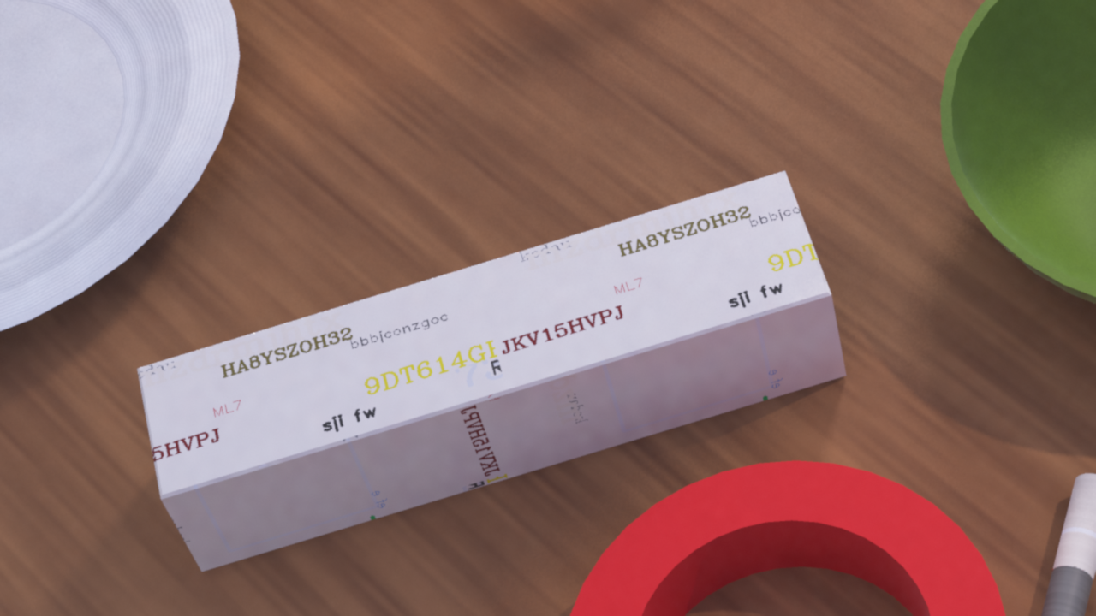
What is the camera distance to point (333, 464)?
0.764 m

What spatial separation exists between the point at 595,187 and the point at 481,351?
0.095 meters

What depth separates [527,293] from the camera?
30.46 inches

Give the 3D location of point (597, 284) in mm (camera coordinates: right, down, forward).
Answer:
(13, -6, 771)

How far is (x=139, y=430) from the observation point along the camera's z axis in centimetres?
82.1

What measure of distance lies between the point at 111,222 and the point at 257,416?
114 mm

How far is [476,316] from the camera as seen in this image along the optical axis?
0.772 metres

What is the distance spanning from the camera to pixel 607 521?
77.5cm

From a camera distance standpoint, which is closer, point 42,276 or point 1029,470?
point 1029,470

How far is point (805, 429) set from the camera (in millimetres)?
780

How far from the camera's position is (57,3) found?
0.919 m

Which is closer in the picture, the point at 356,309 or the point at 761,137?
the point at 356,309

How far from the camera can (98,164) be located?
0.877 m

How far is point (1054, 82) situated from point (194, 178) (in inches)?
9.95

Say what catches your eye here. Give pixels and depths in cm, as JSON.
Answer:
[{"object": "box", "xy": [491, 372], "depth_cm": 76.1}]

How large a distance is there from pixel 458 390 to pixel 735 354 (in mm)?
75

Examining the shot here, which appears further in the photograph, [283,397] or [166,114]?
[166,114]

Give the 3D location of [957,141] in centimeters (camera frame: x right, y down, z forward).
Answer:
(11.2, -4.5, 78.2)
